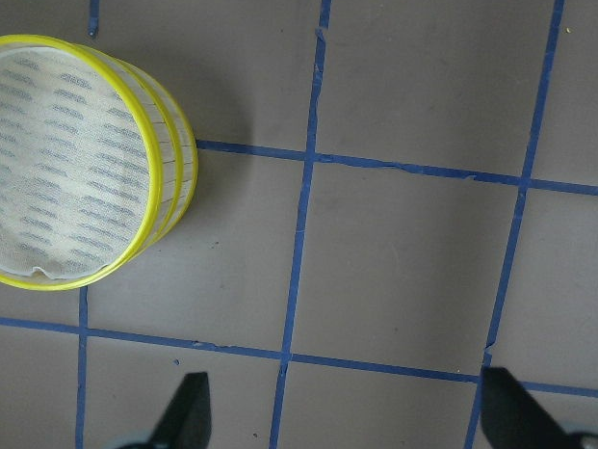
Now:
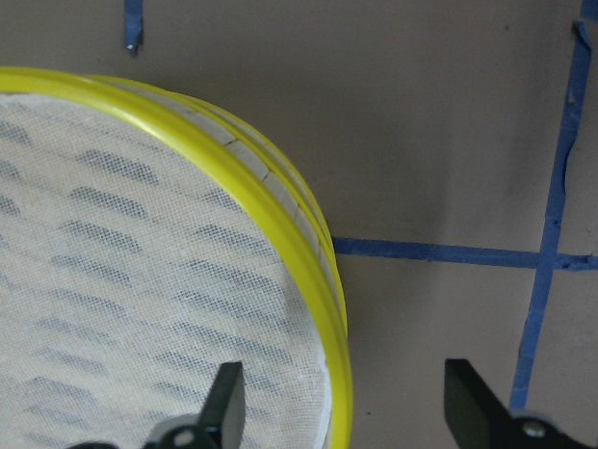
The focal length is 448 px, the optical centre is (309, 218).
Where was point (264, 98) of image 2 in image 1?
[159, 63]
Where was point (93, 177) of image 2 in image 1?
[64, 85]
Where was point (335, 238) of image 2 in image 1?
[197, 140]
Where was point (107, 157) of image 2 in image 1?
[70, 76]
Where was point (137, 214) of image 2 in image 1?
[82, 101]
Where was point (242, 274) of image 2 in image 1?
[126, 130]
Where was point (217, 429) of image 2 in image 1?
on the gripper
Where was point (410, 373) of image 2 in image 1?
[239, 219]
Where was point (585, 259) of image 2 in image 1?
[330, 156]
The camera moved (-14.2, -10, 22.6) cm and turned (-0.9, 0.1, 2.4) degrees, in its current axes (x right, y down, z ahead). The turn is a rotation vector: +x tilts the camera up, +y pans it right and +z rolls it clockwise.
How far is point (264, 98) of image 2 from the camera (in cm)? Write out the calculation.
Match in image 1: (159, 63)
Lens distortion: small
With the camera's turn undone = (159, 63) rotated by (0.9, -0.1, -2.4) degrees = (151, 61)
Parallax in x = 151 - 264 = -113 px
Pixels from centre = 151 - 309 = -158 px
Depth = (focal length × move right - pixels from centre × move ahead) / parallax = (448 × (-14.2) - (-158) × 22.6) / (-113) = (-6361.6 - (-3570.8)) / (-113) = -2790.8 / (-113) = 24.7 cm
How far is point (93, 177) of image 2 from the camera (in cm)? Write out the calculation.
Match in image 1: (64, 85)
Lens distortion: small
With the camera's turn undone = (64, 85) rotated by (0.9, -0.1, -2.4) degrees = (56, 88)
Parallax in y = 88 - 177 = -89 px
Pixels from centre = 88 - 218 = -130 px
Depth = (focal length × move down - pixels from centre × move ahead) / parallax = (448 × (-10) - (-130) × 22.6) / (-89) = (-4480 - (-2938)) / (-89) = -1542 / (-89) = 17.3 cm
